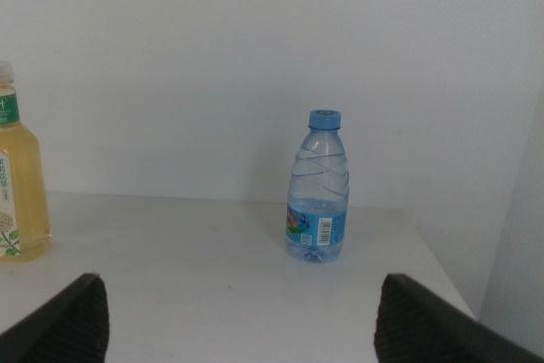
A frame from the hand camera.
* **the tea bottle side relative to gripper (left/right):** left
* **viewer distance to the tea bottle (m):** 0.445
